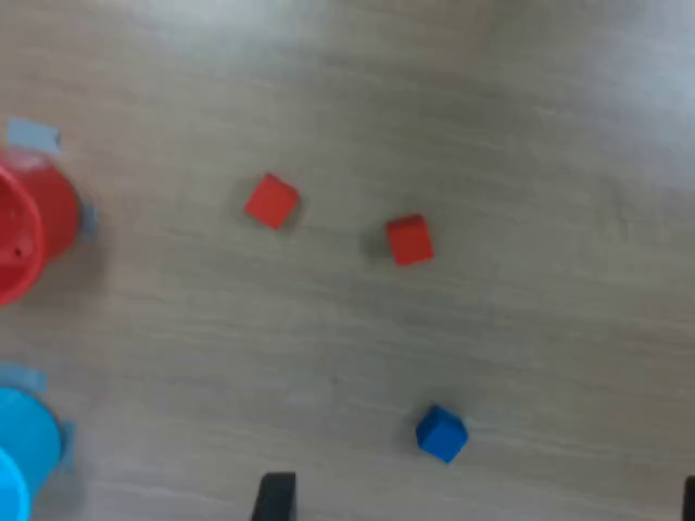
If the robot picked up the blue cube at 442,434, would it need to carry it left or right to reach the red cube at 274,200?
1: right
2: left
2
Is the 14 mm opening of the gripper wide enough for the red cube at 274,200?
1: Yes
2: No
2
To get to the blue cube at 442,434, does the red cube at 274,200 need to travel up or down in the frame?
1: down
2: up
1
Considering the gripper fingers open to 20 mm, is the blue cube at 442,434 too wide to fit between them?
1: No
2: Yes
2
